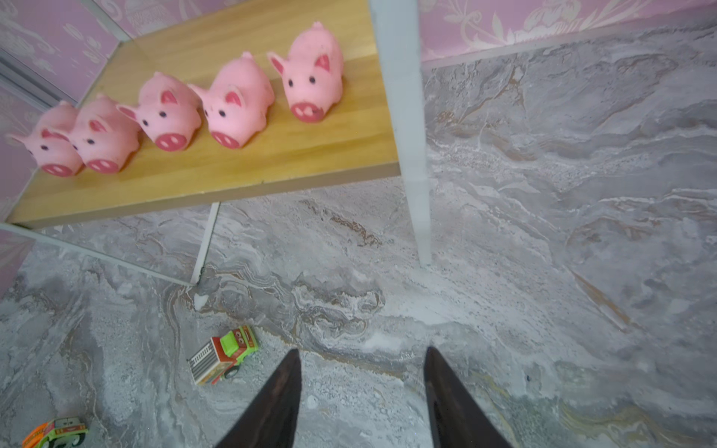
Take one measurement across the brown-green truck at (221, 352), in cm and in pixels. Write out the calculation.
Real span ≈ 4.5 cm
Edges: (215, 336), (231, 376)
Apparent span = √((231 − 215)² + (376 − 336)²) = 43 px
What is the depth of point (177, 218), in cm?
37.1
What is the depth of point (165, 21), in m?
0.378
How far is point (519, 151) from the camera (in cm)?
28.3
